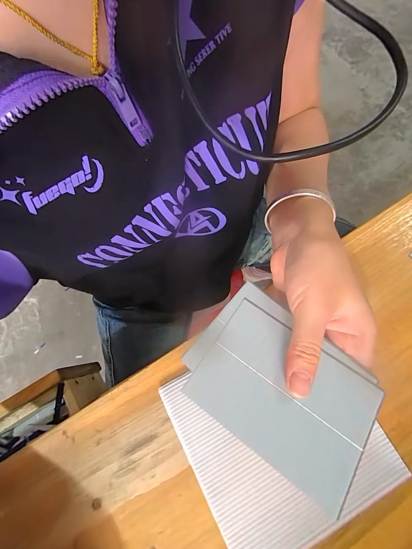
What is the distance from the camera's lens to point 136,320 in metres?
0.485

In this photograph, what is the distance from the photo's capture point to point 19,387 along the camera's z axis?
0.947 metres

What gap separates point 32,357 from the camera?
38.76 inches

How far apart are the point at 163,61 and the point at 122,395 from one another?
10.32 inches

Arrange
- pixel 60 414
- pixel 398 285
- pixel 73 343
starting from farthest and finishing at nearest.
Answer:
pixel 73 343 → pixel 60 414 → pixel 398 285

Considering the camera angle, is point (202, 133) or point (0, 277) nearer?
point (202, 133)

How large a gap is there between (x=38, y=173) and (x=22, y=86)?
0.072 meters

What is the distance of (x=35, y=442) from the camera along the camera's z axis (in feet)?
0.712

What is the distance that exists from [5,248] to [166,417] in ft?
0.644

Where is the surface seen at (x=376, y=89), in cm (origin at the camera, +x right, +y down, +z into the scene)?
(93.5, -101.2, 134.6)

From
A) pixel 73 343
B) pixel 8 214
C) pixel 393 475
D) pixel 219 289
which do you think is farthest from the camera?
pixel 73 343

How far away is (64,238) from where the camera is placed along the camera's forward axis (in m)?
0.211

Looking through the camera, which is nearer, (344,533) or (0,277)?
(344,533)

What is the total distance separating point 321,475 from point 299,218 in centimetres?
16.8

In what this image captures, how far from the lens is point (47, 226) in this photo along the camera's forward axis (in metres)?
0.199

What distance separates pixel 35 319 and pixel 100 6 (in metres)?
1.154

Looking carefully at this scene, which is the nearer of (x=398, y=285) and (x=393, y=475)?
(x=393, y=475)

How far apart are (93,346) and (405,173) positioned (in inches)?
65.57

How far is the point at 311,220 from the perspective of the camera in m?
0.181

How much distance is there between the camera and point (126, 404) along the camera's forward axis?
0.225 metres

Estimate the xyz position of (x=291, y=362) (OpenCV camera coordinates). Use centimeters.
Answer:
(5.5, 5.7, 15.9)

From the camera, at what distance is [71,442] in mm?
217

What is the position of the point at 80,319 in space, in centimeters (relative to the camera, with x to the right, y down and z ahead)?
(-53.3, 19.1, 104.0)
